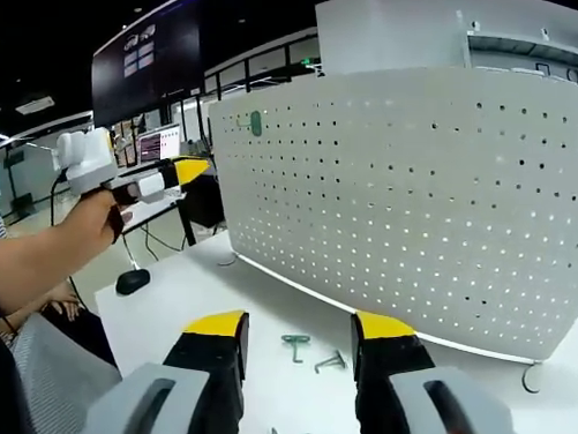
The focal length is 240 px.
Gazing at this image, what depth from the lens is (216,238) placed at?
713 mm

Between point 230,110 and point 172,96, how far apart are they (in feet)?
0.97

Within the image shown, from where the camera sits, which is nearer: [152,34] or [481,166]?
[481,166]

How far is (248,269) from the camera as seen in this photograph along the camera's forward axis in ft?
1.82

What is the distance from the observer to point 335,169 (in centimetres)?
32.1

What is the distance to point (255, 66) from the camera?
4048 millimetres

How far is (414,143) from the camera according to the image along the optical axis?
23.5cm

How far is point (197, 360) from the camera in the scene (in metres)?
0.07

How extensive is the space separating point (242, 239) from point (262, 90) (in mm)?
334

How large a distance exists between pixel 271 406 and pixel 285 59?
14.901ft

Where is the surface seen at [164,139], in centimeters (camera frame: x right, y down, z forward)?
(-44.3, -26.8, 75.2)

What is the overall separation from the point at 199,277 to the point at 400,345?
0.54m

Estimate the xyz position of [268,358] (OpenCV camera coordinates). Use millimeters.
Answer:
(-32, 215, 325)

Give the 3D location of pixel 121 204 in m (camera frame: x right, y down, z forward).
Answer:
(-0.198, -0.011, 0.240)

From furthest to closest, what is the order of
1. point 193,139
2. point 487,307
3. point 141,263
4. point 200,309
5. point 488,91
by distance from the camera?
1. point 193,139
2. point 141,263
3. point 200,309
4. point 487,307
5. point 488,91

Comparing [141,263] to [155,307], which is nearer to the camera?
[155,307]

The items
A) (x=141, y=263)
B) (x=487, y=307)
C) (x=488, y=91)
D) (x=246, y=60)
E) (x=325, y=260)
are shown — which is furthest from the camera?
(x=246, y=60)

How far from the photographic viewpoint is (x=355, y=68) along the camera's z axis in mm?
2343

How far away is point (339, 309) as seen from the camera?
40.6 centimetres

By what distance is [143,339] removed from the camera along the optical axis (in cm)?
34.7

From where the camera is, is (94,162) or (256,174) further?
(256,174)

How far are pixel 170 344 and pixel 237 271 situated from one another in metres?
0.24

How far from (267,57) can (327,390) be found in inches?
189.09
